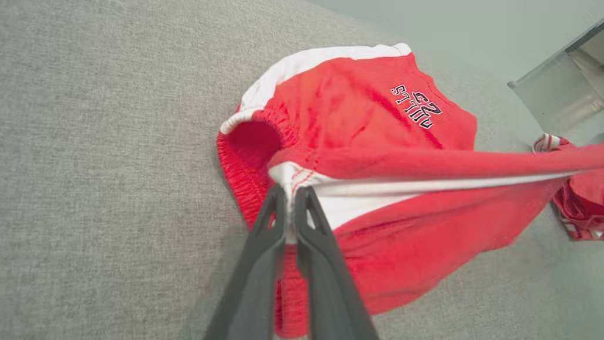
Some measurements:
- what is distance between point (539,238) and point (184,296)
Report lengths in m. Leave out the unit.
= 0.376
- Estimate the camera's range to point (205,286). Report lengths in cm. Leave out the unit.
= 14.3
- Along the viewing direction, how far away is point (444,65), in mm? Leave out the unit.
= 449
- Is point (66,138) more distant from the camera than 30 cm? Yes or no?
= No.
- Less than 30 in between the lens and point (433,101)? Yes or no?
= Yes.
